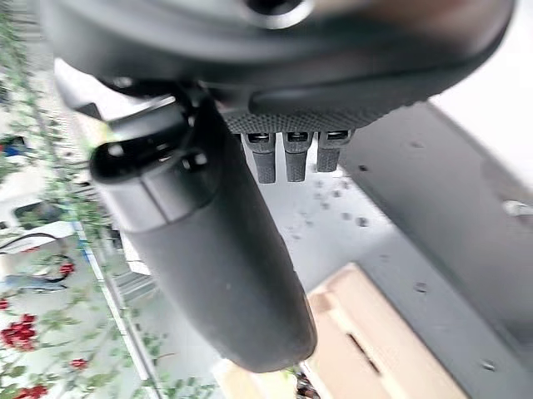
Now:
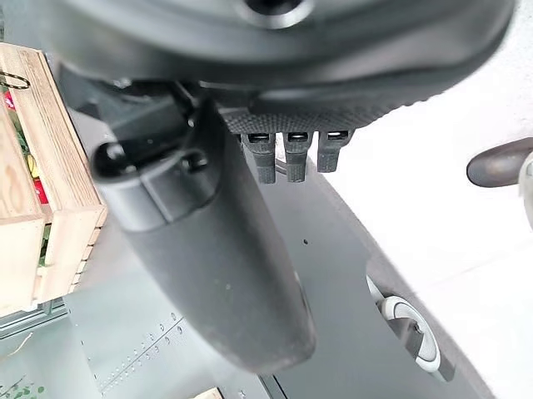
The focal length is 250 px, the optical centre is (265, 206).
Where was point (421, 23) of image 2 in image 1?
on the gripper
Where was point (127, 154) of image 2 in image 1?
on the gripper
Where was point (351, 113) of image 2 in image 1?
on the gripper
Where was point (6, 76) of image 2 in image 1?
hidden
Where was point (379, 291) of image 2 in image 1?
[493, 192]
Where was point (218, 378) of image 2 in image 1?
[349, 253]
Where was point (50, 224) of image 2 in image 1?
hidden
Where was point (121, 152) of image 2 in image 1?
on the gripper
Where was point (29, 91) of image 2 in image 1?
hidden
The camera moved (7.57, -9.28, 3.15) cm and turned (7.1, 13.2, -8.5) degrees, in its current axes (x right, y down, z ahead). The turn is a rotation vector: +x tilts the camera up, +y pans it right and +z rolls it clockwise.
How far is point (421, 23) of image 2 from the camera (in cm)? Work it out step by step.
Match in image 1: it moves with the camera, so can't triangulate
Estimated depth ≈ 4.5 cm
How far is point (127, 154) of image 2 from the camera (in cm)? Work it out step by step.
Match in image 1: it moves with the camera, so can't triangulate
Estimated depth ≈ 5.6 cm
